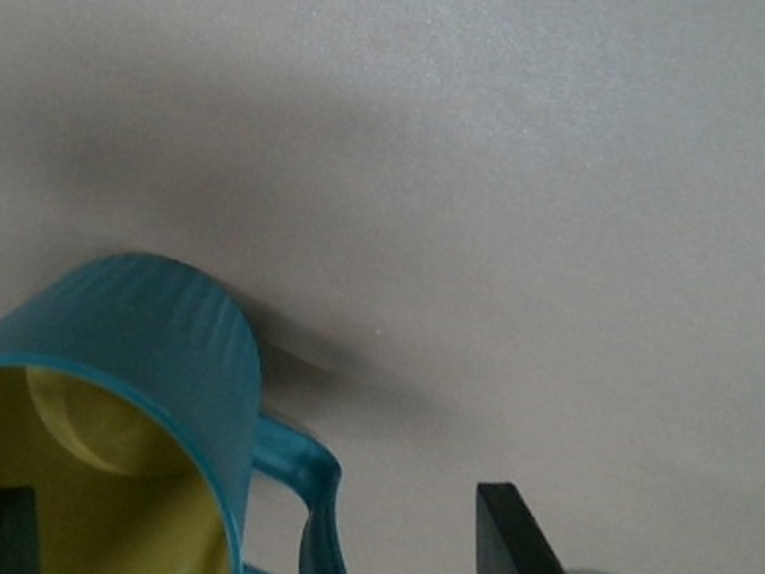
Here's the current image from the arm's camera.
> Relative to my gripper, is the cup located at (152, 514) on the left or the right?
Left
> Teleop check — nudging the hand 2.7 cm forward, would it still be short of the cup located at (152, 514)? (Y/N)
Y
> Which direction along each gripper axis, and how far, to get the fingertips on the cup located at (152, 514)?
3.3 cm left, 3.0 cm down, 5.2 cm forward
